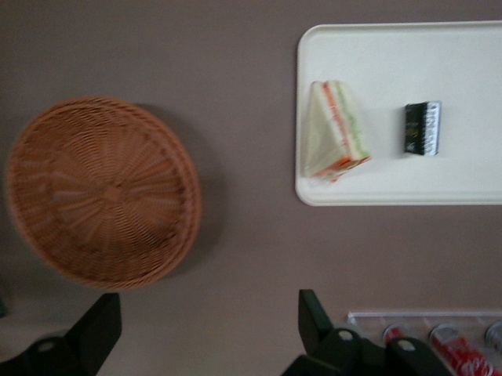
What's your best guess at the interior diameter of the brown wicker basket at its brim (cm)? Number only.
27.5
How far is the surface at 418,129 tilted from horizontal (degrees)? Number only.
85
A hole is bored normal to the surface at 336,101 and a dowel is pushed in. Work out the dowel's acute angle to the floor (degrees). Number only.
84
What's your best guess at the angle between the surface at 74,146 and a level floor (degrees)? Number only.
2
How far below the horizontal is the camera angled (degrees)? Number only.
79
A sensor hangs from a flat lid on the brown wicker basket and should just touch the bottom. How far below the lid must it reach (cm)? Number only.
4.6
